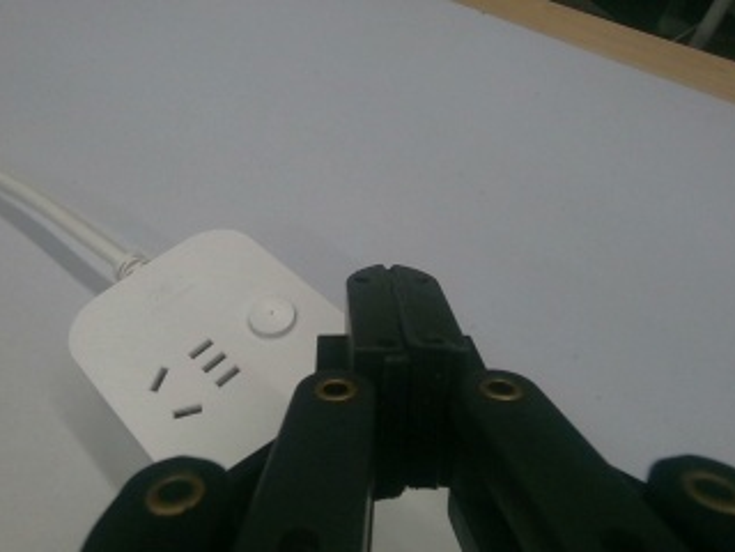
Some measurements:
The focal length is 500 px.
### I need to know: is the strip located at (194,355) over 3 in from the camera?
yes

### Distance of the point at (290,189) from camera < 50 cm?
yes

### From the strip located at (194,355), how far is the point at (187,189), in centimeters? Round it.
11

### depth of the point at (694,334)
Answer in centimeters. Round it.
20

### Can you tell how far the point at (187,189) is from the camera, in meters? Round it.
0.23

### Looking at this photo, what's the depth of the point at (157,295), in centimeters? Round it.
15

